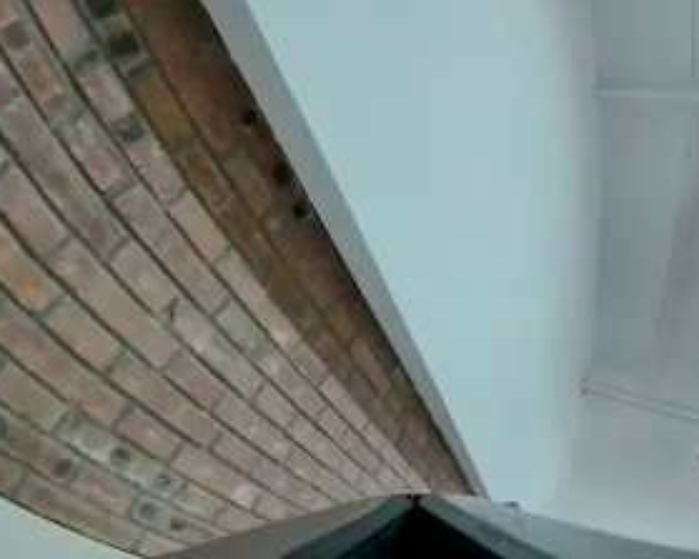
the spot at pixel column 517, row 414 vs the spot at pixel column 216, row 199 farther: the spot at pixel column 517, row 414
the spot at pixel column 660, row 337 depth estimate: 7.0 feet
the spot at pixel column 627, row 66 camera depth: 4.4 feet
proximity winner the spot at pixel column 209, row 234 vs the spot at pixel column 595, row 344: the spot at pixel column 209, row 234
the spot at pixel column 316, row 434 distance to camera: 2.8 feet
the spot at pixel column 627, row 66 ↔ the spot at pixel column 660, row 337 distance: 6.2 feet
